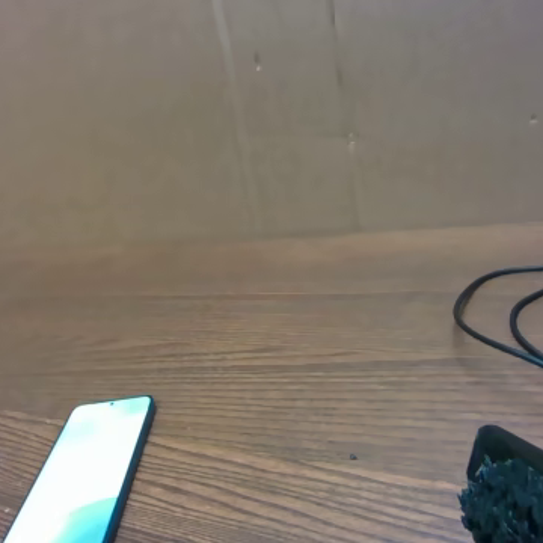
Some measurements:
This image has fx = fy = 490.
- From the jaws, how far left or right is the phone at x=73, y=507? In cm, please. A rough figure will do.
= 11 to the left
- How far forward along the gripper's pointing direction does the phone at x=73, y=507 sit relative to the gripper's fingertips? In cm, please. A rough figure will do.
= 15
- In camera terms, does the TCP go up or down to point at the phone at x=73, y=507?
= down
